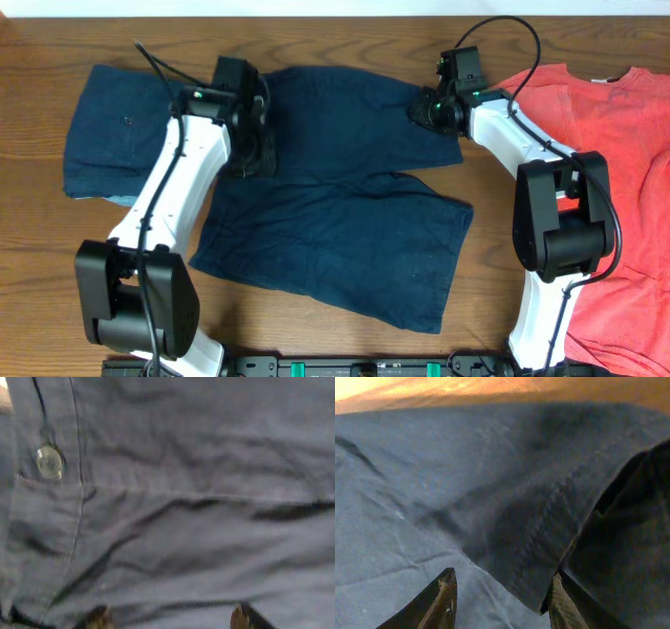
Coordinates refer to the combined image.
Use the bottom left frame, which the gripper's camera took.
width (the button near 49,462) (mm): 15
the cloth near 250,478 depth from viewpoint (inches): 8.0
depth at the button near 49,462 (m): 0.189
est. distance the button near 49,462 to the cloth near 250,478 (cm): 12.3
